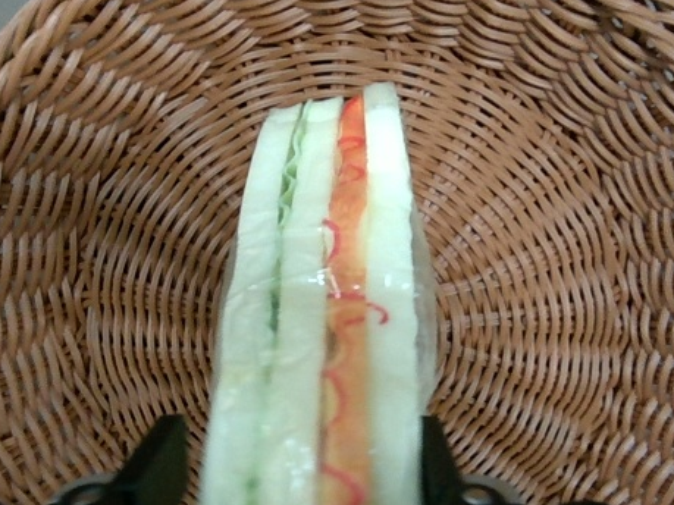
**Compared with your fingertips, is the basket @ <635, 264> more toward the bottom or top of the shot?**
The basket @ <635, 264> is closer to the top edge than the fingertips.

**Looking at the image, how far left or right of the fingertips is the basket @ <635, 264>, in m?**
It's 0.123 meters right.

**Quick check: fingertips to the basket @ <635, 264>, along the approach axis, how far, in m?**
0.059 meters forward.

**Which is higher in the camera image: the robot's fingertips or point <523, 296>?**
In the camera image, point <523, 296> appears higher than the robot's fingertips.

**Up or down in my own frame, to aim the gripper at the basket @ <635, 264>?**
Go up.

